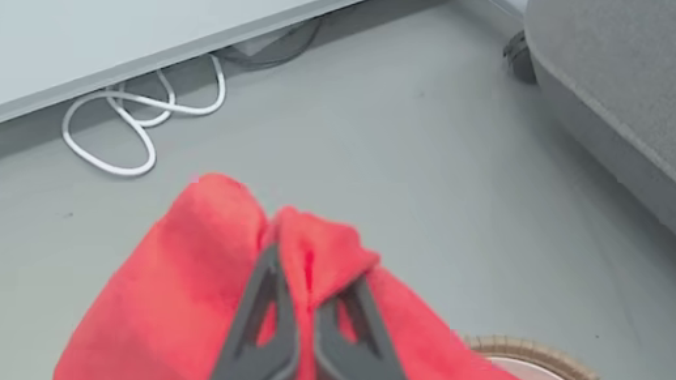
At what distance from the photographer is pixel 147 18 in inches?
26.69

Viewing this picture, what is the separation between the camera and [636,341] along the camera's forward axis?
1.767 ft

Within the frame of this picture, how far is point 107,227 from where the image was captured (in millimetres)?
643

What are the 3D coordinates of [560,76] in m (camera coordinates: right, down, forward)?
(0.204, -0.104, 0.590)

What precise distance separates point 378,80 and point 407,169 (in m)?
0.15

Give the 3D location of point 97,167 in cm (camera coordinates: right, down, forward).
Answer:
(-26.6, -2.4, 70.1)

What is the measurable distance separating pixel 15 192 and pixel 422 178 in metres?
0.44

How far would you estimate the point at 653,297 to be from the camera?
0.57 m

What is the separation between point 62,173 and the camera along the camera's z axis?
701mm

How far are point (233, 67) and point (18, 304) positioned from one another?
0.39 m

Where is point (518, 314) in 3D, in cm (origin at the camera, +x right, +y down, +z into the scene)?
(16.0, 11.0, 56.0)

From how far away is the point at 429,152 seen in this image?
700mm

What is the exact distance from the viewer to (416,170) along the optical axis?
68.2 cm

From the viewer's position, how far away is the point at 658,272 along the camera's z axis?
58.6 cm

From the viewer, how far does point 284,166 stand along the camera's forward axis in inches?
27.32
